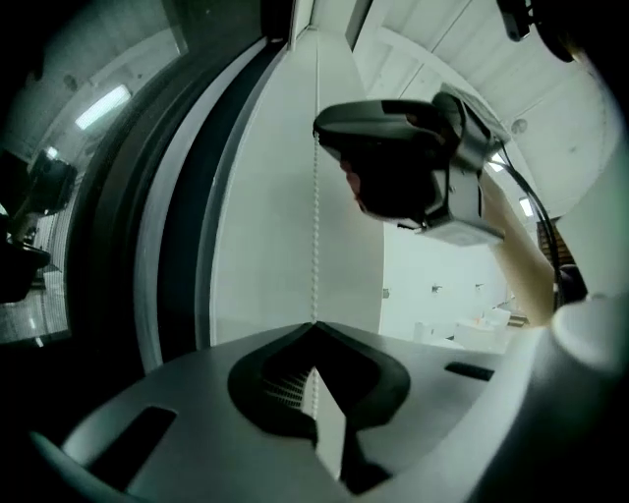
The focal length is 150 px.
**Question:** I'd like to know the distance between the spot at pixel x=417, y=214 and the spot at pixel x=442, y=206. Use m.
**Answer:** 0.031 meters

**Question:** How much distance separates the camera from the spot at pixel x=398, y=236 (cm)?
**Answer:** 213.5 centimeters

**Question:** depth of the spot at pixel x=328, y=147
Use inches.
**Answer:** 4.8 inches

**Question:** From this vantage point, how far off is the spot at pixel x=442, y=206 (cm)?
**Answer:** 7.7 centimeters

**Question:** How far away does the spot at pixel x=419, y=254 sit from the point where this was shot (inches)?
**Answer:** 84.8 inches

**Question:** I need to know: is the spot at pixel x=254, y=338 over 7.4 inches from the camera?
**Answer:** No

